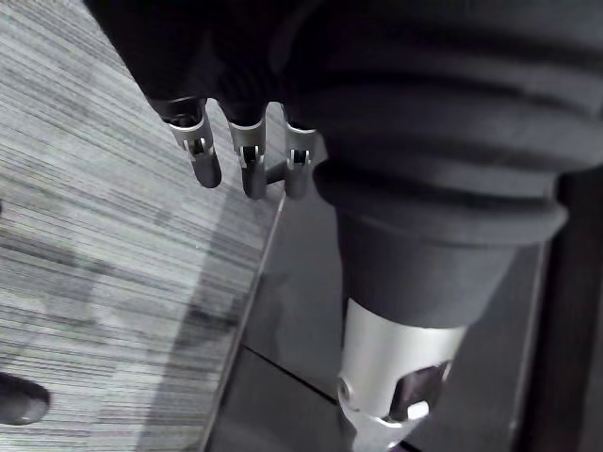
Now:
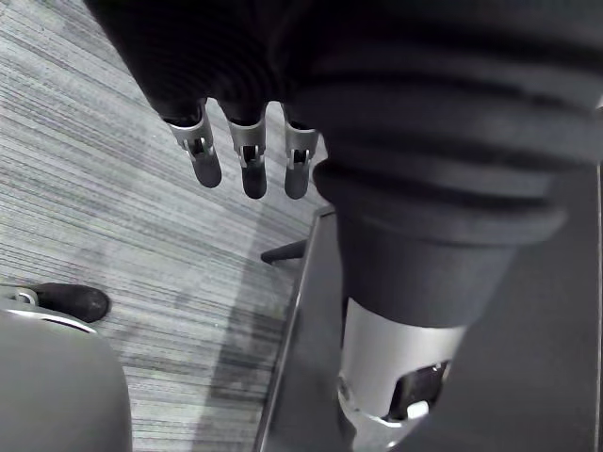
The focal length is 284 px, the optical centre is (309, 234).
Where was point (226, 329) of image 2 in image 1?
[206, 256]
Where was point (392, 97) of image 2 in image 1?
on the gripper
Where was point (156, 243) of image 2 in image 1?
[136, 158]
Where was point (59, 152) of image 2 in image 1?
[35, 46]
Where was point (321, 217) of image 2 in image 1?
hidden
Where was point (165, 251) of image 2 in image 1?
[145, 169]
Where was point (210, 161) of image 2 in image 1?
on the gripper
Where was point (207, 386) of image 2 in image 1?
[186, 308]
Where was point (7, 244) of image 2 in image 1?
out of view
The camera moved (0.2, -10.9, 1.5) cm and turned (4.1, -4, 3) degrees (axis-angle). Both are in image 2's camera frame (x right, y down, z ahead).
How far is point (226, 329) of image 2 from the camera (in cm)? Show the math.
In image 1: (206, 256)
Lens distortion: small
With the camera's turn undone = (206, 256) rotated by (-4.1, 4, -3) degrees = (229, 281)
Parallax in y = 281 - 329 = -48 px
Pixels from centre = 281 - 234 = 47 px
Depth = (focal length * move down - pixels from centre * move ahead) / parallax = (284 * (-10.9) - 47 * 1.5) / (-48) = (-3095.6 - 70.5) / (-48) = -3166.1 / (-48) = 66.0 cm
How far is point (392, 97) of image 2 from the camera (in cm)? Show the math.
In image 1: it moves with the camera, so can't triangulate
Depth by eye ~ 4.5 cm
